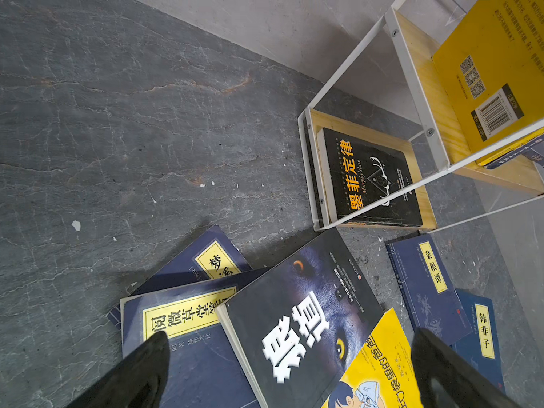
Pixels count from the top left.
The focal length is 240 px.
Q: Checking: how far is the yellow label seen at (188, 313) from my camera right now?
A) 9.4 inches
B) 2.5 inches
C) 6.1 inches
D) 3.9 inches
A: A)
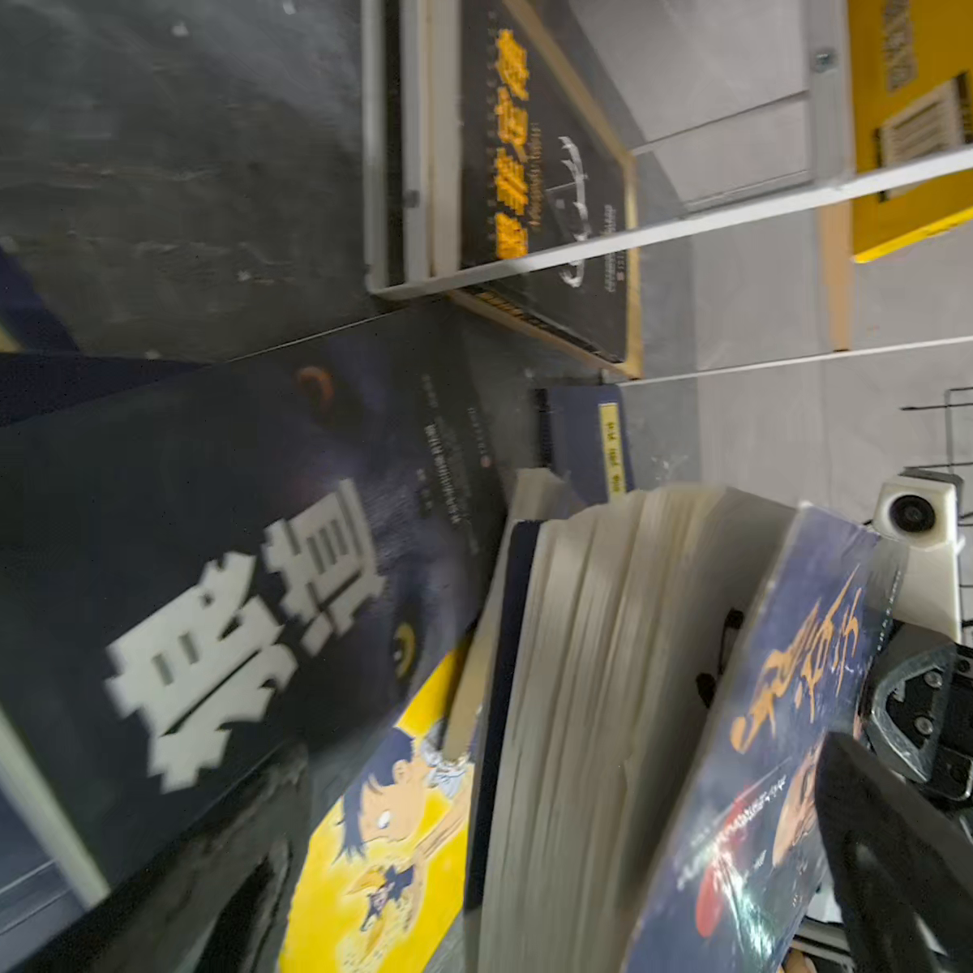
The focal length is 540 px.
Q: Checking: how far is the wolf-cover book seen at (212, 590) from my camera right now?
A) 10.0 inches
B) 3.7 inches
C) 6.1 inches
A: C)
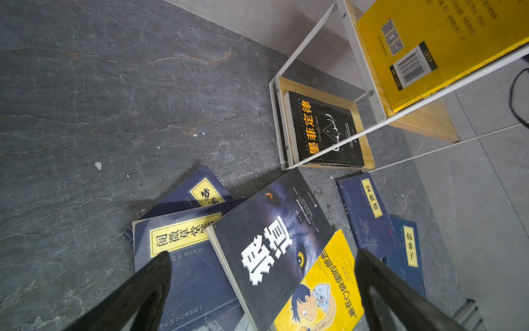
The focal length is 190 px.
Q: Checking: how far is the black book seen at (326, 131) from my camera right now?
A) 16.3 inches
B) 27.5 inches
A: A)
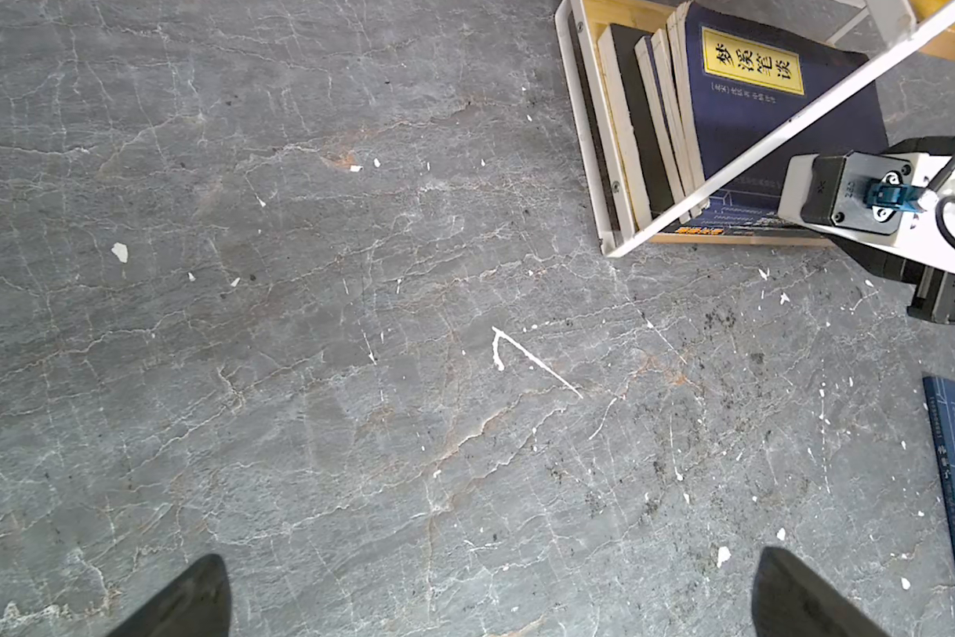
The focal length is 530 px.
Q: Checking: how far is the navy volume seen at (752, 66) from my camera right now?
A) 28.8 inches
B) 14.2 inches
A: B)
